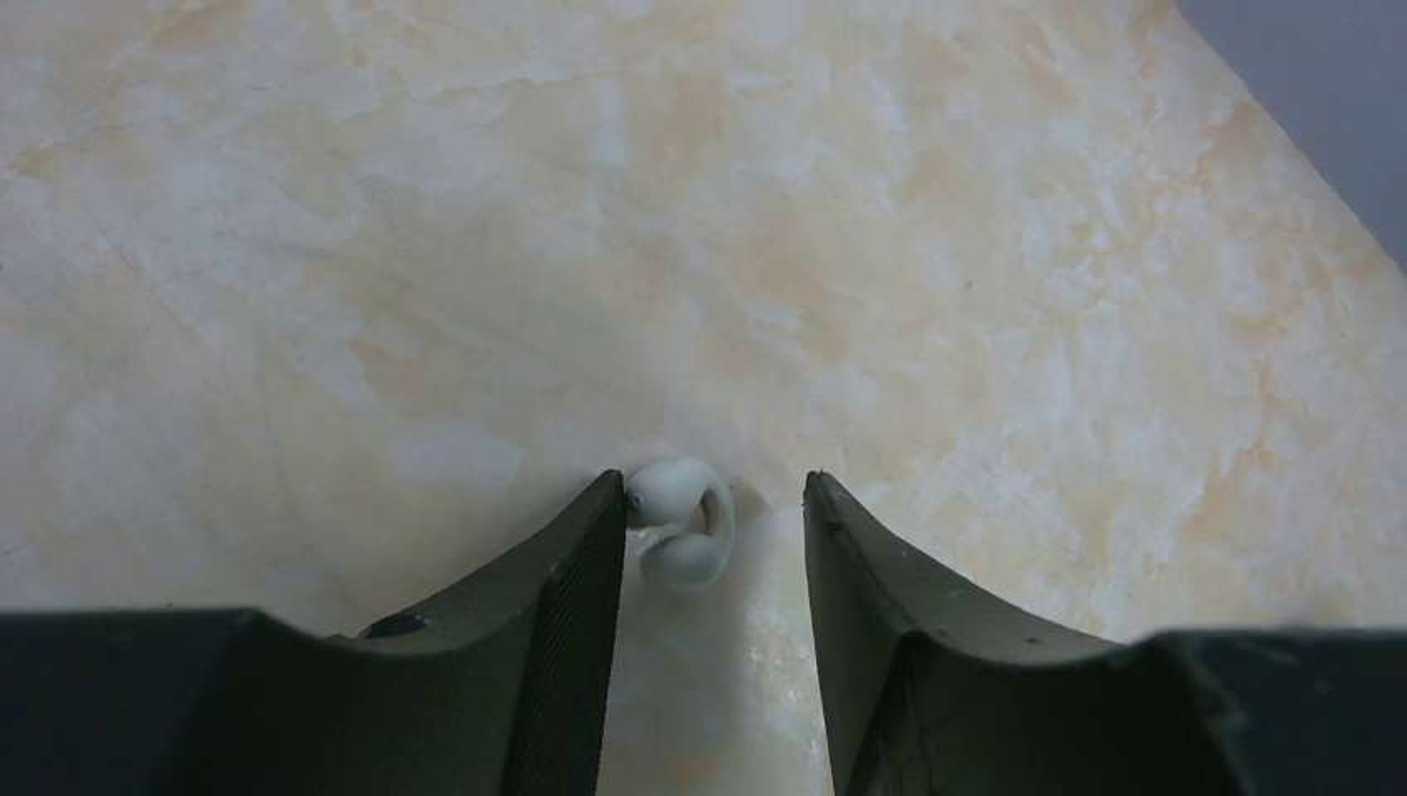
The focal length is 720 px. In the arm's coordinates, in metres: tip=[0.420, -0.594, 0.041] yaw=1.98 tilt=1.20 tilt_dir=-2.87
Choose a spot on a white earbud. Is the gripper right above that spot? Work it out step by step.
White earbud: at (676, 485)
Where the gripper would land: (705, 496)
Error right in the picture ≈ -0.008 m
Error up in the picture ≈ 0.001 m
Picture right, in the arm's axes = (cos(yaw), sin(yaw)) = (cos(1.98), sin(1.98)) = (-0.398, 0.917)
Picture up, in the arm's axes = (-sin(yaw), cos(yaw)) = (-0.917, -0.398)
Move = error right × picture right + error up × picture up = -0.008 × (-0.398, 0.917) + 0.001 × (-0.917, -0.398) = (0.002, -0.008) m
Target = tip + move = (0.420, -0.594) + (0.002, -0.008) = (0.422, -0.602) m
Length of the move = √(0.002² + (-0.008)²) = 0.008 m
Lined up (within 0.02 m)? 0.008 < 0.02, so yes
